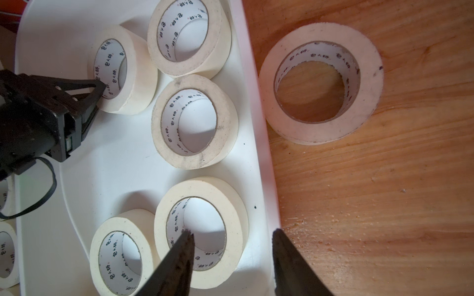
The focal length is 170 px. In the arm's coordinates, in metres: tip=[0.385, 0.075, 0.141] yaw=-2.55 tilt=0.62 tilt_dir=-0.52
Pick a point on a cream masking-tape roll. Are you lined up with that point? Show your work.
Cream masking-tape roll: pixel (331, 43)
Spot straight below the gripper: (262, 196)
Error right in the image ≈ 0.076 m
Error up in the image ≈ 0.155 m
Image right, in the arm's axes = (cos(yaw), sin(yaw)) = (cos(-2.55), sin(-2.55)) = (-0.830, -0.558)
Image up, in the arm's axes = (-sin(yaw), cos(yaw)) = (0.558, -0.830)
Move = error right * image right + error up * image up = 0.076 * (-0.830, -0.558) + 0.155 * (0.558, -0.830) = (0.023, -0.171) m
Goal = tip + move = (0.385, 0.075) + (0.023, -0.171) = (0.408, -0.096) m
Distance to move = sqrt(0.023^2 + (-0.171)^2) = 0.173 m
Lined up (within 0.02 m)? 0.173 >= 0.02, so no
